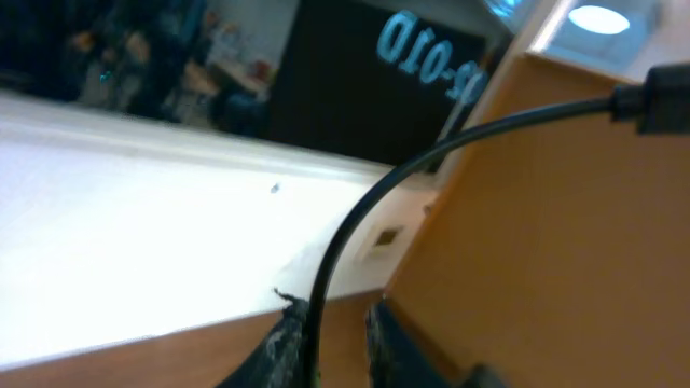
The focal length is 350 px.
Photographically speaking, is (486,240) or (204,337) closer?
(204,337)

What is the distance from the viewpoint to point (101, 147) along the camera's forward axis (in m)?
0.427

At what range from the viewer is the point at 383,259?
102.3cm

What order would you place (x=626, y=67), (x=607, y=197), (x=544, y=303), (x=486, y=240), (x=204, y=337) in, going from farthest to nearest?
1. (x=626, y=67)
2. (x=486, y=240)
3. (x=544, y=303)
4. (x=607, y=197)
5. (x=204, y=337)

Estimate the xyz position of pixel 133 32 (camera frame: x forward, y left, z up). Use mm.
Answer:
(425, 261, 198)

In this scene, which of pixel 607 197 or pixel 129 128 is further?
pixel 607 197

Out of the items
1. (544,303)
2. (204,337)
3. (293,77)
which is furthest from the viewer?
(544,303)

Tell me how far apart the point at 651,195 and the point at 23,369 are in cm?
111.4

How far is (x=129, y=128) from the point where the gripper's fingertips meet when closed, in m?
0.476

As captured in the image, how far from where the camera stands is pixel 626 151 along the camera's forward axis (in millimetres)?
709

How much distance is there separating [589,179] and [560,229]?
126mm

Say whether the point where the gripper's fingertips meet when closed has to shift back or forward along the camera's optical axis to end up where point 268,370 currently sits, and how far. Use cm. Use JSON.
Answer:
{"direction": "back", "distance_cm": 3.3}

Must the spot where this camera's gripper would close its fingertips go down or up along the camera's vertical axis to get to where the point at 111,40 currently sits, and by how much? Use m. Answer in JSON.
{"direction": "up", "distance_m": 0.219}

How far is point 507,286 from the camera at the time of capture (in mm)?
880

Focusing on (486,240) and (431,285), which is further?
(431,285)

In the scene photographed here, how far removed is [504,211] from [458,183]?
0.150 meters

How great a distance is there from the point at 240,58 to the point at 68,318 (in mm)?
465

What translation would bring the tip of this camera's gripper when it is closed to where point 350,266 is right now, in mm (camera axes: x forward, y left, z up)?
(847, -15, -161)

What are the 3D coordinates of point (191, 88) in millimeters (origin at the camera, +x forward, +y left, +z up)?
(498, 220, 151)

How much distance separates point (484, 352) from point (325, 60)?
0.821 m

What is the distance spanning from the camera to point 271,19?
515 millimetres

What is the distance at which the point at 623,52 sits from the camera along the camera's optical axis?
1.600m

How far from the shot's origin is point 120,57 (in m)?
0.429

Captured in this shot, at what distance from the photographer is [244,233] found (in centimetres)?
64.2

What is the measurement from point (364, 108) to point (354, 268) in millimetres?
448

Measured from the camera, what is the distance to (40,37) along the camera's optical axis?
377 millimetres

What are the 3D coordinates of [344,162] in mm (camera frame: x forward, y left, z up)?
(762, 3, 70)
